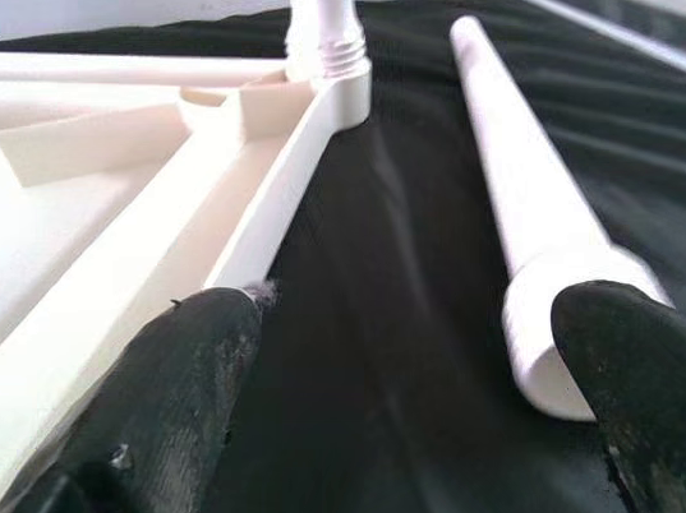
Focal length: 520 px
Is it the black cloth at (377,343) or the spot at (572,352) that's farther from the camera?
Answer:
the black cloth at (377,343)
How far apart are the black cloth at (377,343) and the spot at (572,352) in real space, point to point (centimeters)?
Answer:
9.0 cm
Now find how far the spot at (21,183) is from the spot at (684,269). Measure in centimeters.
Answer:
30.2 cm
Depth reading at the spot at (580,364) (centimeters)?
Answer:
9.0 cm
